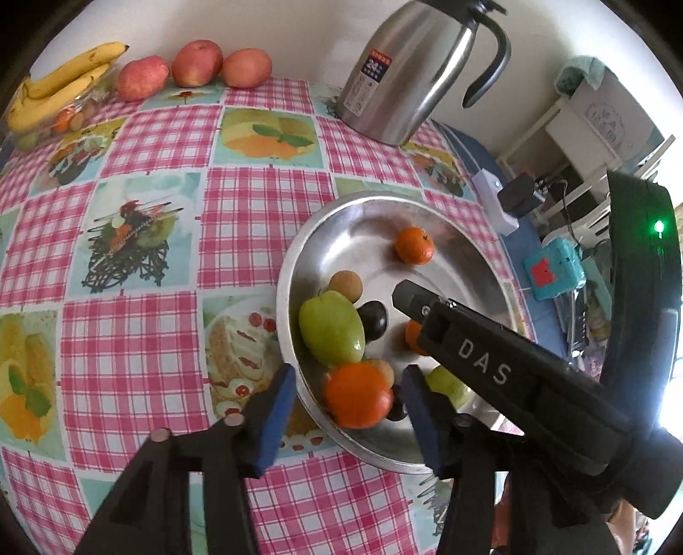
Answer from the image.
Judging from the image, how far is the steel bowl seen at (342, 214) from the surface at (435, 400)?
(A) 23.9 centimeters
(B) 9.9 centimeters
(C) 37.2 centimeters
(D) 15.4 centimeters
D
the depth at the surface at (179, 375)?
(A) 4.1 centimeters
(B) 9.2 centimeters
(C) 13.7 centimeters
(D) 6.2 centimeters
C
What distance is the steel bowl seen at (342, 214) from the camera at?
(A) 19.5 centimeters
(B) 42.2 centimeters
A
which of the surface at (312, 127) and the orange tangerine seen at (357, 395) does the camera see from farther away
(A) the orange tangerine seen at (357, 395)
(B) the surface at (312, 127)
B
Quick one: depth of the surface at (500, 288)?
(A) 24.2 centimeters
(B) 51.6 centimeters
A
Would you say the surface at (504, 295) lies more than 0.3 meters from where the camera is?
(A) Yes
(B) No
B
